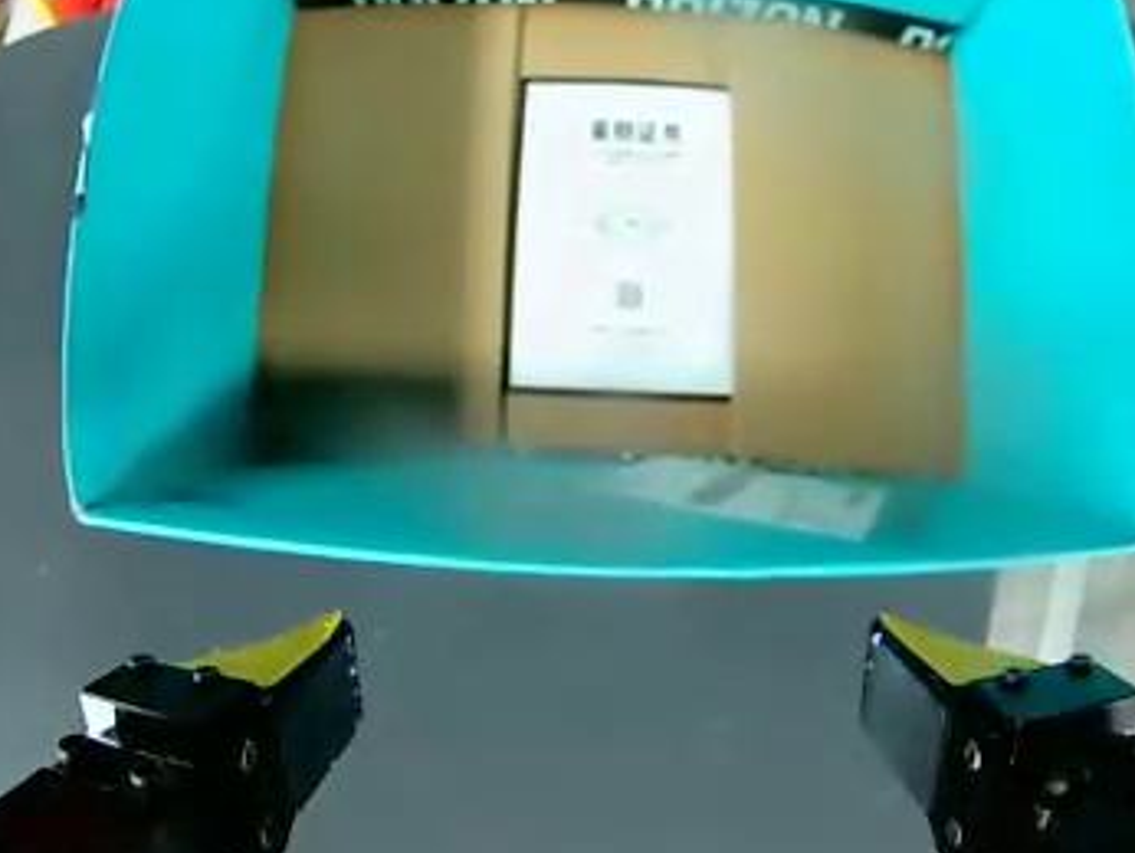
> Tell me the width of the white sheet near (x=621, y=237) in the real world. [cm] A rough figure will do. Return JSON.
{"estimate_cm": 11}
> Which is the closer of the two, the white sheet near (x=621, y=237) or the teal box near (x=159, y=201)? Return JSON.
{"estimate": "teal box"}
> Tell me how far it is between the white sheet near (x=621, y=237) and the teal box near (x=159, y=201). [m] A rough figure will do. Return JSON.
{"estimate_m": 0.22}
